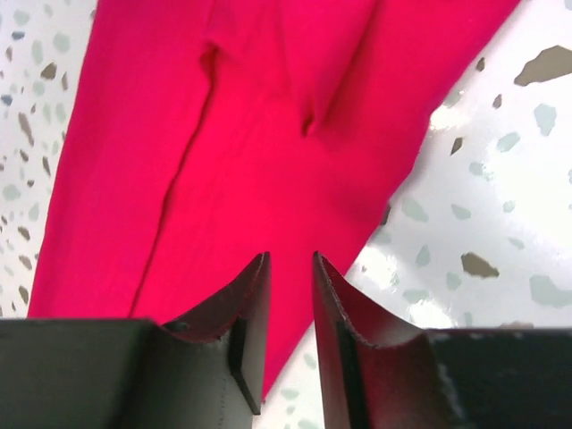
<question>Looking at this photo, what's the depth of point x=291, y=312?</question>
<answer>about 230mm</answer>
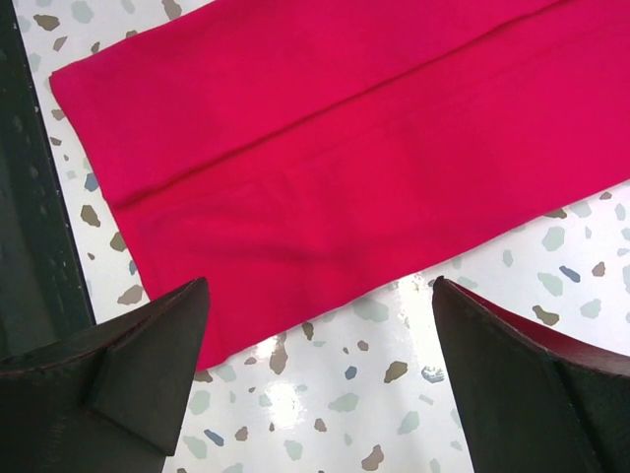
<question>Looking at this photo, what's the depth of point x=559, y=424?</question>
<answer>about 70mm</answer>
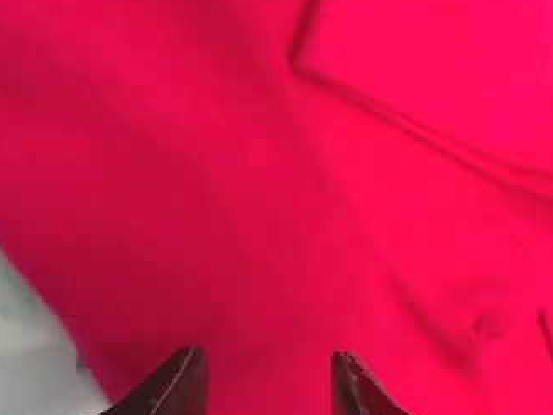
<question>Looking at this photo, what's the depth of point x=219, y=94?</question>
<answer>about 166mm</answer>
